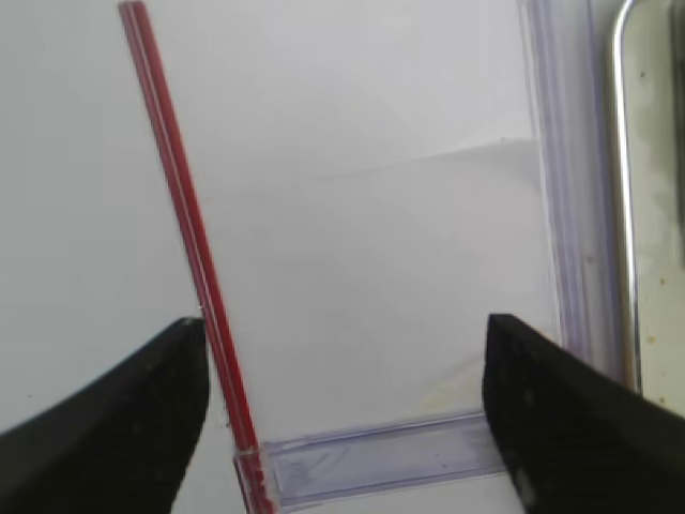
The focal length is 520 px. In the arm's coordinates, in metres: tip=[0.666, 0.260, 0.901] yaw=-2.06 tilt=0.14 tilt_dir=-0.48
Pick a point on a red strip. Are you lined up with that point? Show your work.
Red strip: at (186, 236)
Spot straight below the gripper: (343, 232)
Error right in the picture ≈ -0.071 m
Error up in the picture ≈ -0.003 m
Picture right, in the arm's axes = (cos(yaw), sin(yaw)) = (cos(-2.06), sin(-2.06)) = (-0.470, -0.883)
Picture up, in the arm's axes = (-sin(yaw), cos(yaw)) = (0.883, -0.470)
Move = error right × picture right + error up × picture up = -0.071 × (-0.470, -0.883) + (-0.003) × (0.883, -0.470) = (0.031, 0.064) m
New position = tip + move = (0.666, 0.260) + (0.031, 0.064) = (0.697, 0.324) m
Length of the move = √(0.031² + 0.064²) = 0.071 m
Lined up (within 0.02 m)? 0.071 ≥ 0.02, so no
